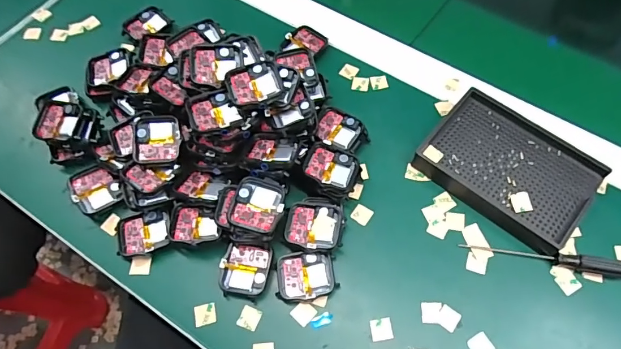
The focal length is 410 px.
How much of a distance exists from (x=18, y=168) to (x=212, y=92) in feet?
0.664

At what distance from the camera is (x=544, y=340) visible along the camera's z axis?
28.6 centimetres

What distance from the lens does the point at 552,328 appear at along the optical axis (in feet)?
0.951

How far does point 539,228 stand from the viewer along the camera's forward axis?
313mm

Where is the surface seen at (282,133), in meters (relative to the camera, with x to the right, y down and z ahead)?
(-0.021, -0.032, 0.335)

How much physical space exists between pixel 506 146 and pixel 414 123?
0.084 m

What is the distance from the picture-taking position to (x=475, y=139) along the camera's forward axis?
13.95 inches

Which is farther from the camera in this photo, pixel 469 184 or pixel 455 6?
pixel 455 6

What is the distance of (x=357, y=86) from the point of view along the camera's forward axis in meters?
0.408

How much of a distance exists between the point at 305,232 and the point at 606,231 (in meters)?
0.248

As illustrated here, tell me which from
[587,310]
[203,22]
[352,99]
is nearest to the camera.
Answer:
[587,310]

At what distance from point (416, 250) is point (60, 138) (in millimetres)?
317

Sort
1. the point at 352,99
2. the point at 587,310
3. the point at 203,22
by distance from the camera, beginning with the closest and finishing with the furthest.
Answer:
the point at 587,310 → the point at 352,99 → the point at 203,22

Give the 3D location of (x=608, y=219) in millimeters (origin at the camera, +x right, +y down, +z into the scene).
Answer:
(250, 38, 324)

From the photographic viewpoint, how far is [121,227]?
349 mm

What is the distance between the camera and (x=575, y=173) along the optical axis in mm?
331

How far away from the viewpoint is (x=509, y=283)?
307mm

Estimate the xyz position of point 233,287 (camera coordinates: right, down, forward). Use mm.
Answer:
(-59, 88, 318)

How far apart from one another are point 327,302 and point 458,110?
20.6 centimetres

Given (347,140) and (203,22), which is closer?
(347,140)

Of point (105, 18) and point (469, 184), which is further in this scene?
point (105, 18)

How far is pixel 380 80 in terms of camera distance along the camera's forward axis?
410 mm

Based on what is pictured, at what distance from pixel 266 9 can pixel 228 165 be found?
208mm
